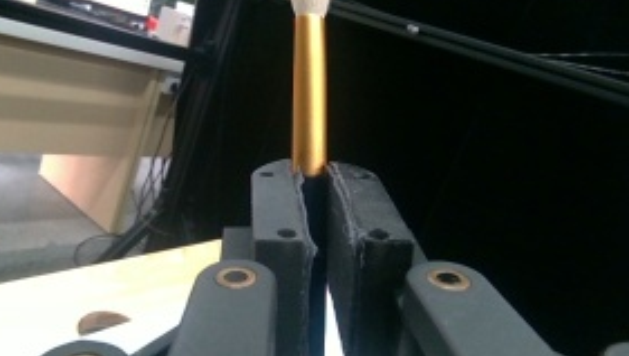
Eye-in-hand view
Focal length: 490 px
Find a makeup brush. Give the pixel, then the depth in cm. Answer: column 307, row 75, 11.9 cm
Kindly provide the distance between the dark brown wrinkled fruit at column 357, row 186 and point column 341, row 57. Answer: Dark brown wrinkled fruit not found.
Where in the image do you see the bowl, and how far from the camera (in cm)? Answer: Not in view.
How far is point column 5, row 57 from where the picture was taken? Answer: 125.8 cm.
